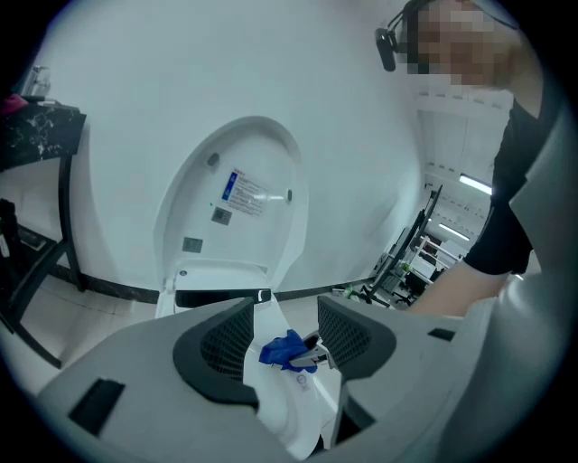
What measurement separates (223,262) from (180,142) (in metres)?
0.379

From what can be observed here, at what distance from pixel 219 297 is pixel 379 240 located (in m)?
1.982

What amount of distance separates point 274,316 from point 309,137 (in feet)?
2.478

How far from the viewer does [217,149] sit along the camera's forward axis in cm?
28.5

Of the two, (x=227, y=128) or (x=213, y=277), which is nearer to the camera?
(x=227, y=128)

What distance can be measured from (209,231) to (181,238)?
7.8 cm

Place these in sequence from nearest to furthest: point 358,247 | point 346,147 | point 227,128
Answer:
1. point 227,128
2. point 346,147
3. point 358,247

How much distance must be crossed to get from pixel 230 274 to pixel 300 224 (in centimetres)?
29.5

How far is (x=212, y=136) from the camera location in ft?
0.814

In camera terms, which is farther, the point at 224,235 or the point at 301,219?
the point at 301,219

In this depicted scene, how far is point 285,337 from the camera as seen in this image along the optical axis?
32.6 cm

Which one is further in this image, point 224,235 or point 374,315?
point 224,235

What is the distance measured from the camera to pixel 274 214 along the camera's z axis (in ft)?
1.530

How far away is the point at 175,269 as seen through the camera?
1.012ft

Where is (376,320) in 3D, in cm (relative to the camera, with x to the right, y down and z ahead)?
(5.0, 5.1, 6.2)

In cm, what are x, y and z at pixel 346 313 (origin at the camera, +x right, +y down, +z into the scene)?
(3.8, 5.5, 7.9)

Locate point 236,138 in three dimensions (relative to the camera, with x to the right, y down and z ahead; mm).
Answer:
(-139, -240, 303)

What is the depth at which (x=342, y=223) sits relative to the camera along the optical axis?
1.017 meters

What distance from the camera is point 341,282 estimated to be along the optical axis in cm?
158.5

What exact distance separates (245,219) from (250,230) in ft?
0.140

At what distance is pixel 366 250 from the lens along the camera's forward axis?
1.541 m

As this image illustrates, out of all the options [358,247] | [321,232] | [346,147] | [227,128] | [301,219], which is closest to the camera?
[227,128]

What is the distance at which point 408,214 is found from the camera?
7.127 feet
